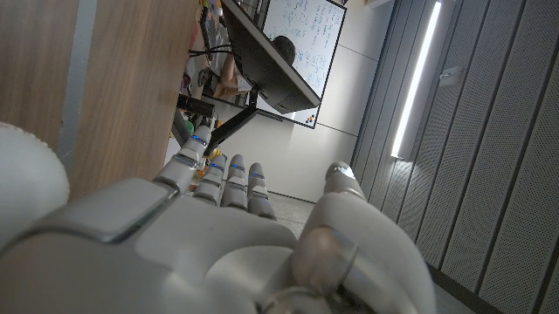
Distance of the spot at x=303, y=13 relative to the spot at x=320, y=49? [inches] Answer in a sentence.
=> The spot at x=303, y=13 lies at a distance from the spot at x=320, y=49 of about 14.0 in.
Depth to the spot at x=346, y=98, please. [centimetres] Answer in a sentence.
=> The spot at x=346, y=98 sits 231.7 cm from the camera.
